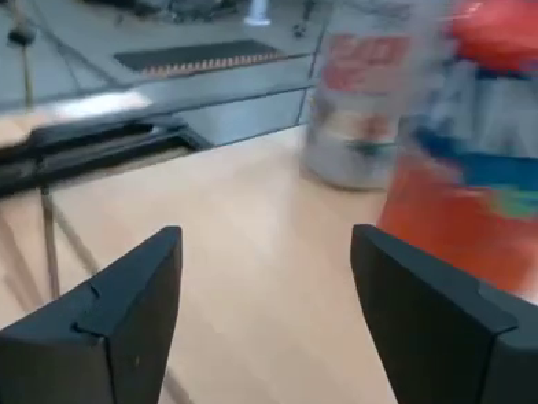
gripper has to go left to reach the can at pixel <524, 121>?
No.
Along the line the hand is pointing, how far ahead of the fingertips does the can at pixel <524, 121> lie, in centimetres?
To be level with the can at pixel <524, 121>, the gripper must still advance 5.9 centimetres.
